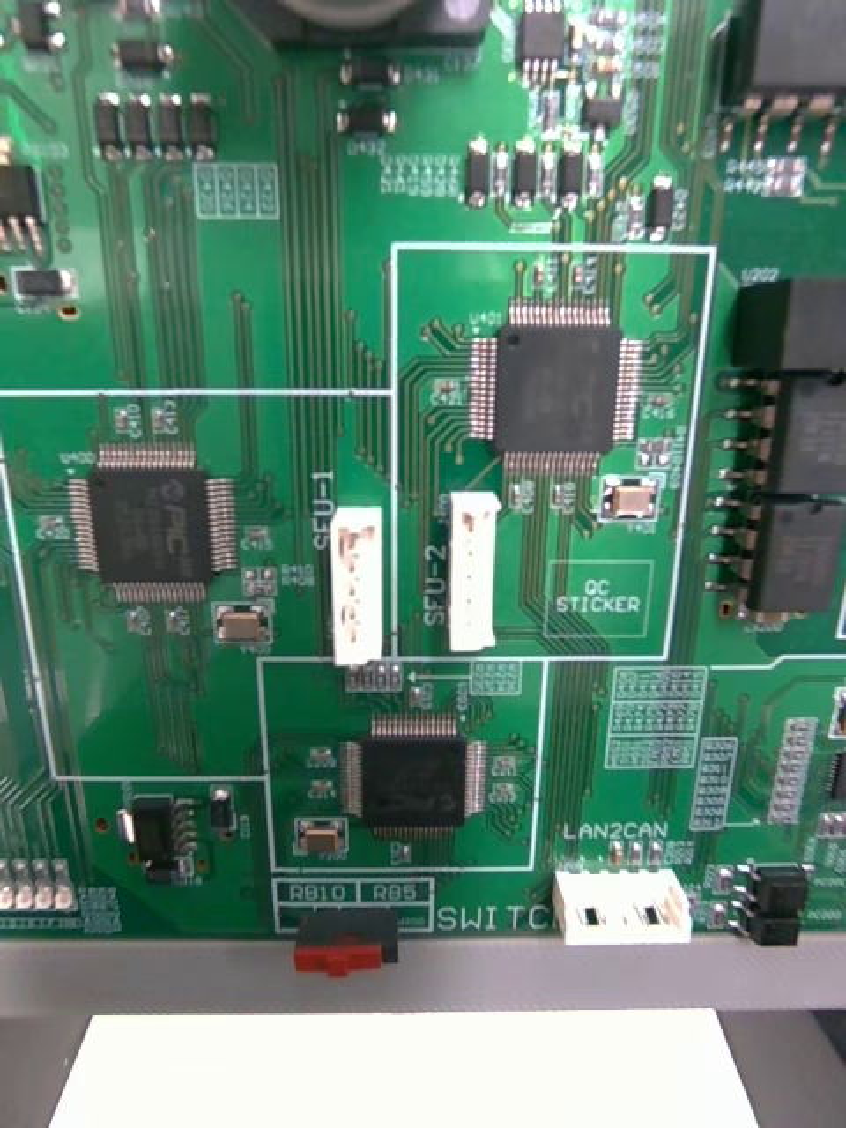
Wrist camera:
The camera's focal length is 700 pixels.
The span of the white connector at (471,522) along its longest direction is 1.3 centimetres.
In the real scene, the board at (286,323) and the white connector at (471,522) are separated by 2.2 centimetres, point to point.
The board appears at a camera distance of 5.4 centimetres.
